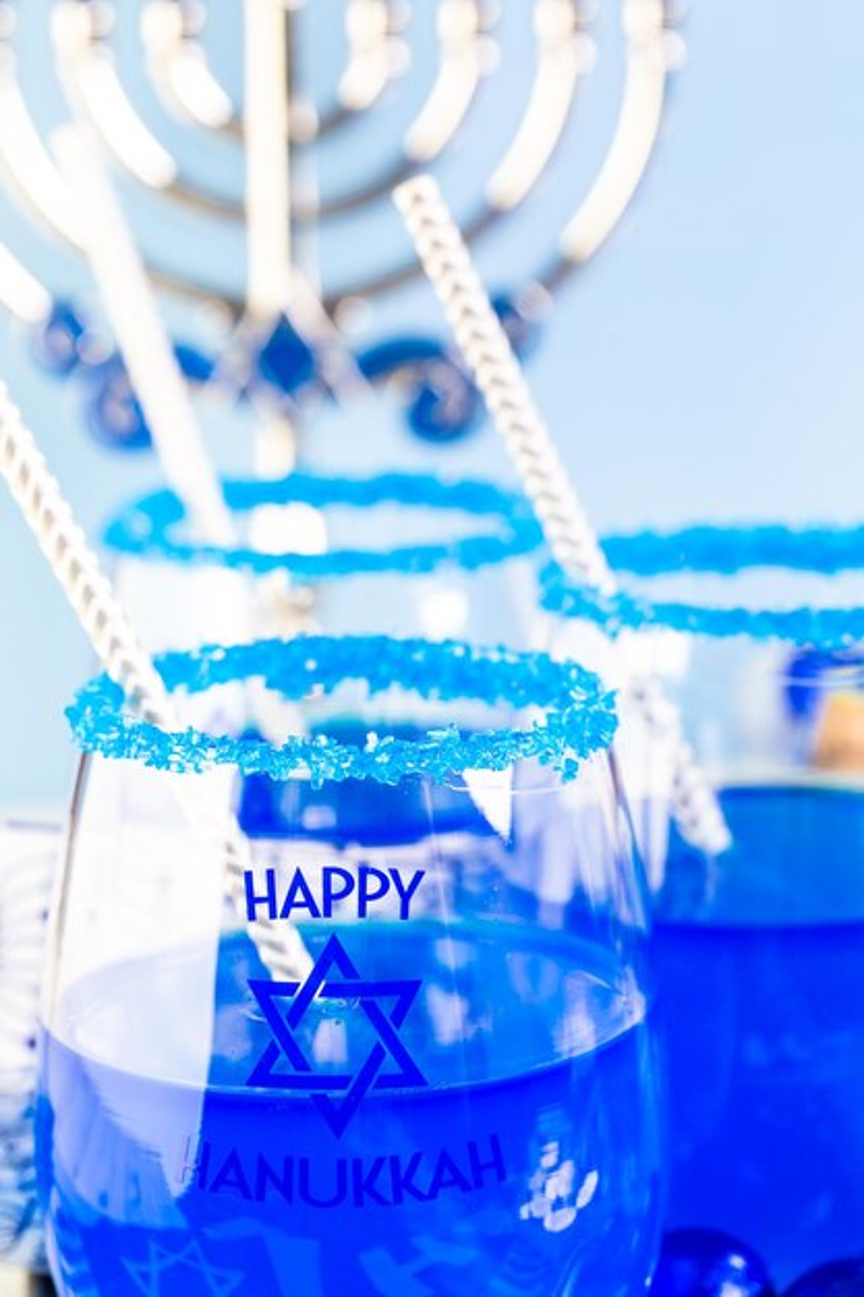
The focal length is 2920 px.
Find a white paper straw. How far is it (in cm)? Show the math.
Location: (543, 469)
Opposite edges: (407, 183), (717, 848)
Apparent size = √((717 - 407)² + (848 - 183)²) = 734 px
Physical size ≈ 11.5 cm
Distance from the camera = focal length · physical size / apparent size = 2920 · 11.5 / 734 = 45.7 cm
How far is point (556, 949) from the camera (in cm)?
39.6
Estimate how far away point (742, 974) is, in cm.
43.9
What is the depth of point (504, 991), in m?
0.388
